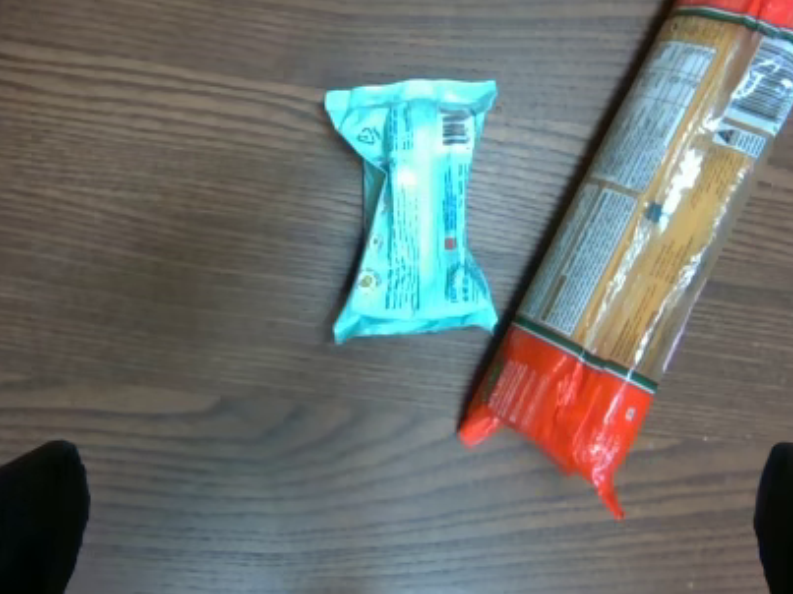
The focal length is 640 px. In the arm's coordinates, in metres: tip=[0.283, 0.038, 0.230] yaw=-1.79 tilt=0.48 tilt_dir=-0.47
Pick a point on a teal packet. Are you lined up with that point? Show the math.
Teal packet: at (406, 122)
Spot straight below the gripper: (352, 326)
Error right in the image ≈ 0.024 m
Error up in the image ≈ 0.096 m
Image right, in the arm's axes = (cos(yaw), sin(yaw)) = (cos(-1.79), sin(-1.79)) = (-0.217, -0.976)
Image up, in the arm's axes = (-sin(yaw), cos(yaw)) = (0.976, -0.217)
Move = error right * image right + error up * image up = 0.024 * (-0.217, -0.976) + 0.096 * (0.976, -0.217) = (0.088, -0.044) m
Target = tip + move = (0.283, 0.038) + (0.088, -0.044) = (0.371, -0.006) m
Length of the move = sqrt(0.088^2 + (-0.044)^2) = 0.098 m
Lined up (within 0.02 m)? 0.098 >= 0.02, so no
